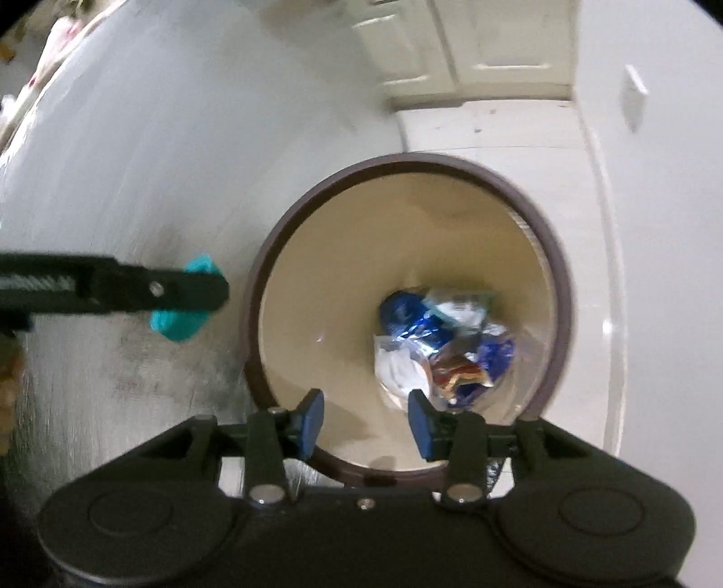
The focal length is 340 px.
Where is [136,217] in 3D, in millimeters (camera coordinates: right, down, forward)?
(-221, -91, 254)

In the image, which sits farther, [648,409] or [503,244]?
[648,409]

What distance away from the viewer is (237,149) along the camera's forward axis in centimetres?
35.7

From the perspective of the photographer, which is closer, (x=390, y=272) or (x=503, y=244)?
(x=503, y=244)

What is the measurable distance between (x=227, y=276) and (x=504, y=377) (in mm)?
337

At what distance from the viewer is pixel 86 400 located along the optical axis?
21.1cm

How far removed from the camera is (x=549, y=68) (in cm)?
63.2

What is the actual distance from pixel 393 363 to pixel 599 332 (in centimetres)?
50.2

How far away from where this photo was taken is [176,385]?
1.003 ft

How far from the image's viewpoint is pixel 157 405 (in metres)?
0.284

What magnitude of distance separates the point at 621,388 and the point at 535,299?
0.467m

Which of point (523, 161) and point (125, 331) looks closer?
point (125, 331)

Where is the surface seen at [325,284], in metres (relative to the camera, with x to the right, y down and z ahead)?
(-0.045, -0.029, 0.341)

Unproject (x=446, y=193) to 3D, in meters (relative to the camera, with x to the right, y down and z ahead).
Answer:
(0.062, -0.096, 0.254)

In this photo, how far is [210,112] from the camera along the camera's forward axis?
1.018 ft

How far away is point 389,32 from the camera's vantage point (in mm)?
627

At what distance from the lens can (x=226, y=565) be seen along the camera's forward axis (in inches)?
1.43

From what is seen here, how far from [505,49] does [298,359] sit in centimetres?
90.1

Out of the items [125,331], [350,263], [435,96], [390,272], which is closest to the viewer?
[125,331]

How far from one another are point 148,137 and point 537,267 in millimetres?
366

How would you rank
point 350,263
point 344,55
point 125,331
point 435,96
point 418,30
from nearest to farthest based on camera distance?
1. point 125,331
2. point 350,263
3. point 344,55
4. point 418,30
5. point 435,96

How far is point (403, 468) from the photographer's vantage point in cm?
20.7

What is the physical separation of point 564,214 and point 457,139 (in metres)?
0.364
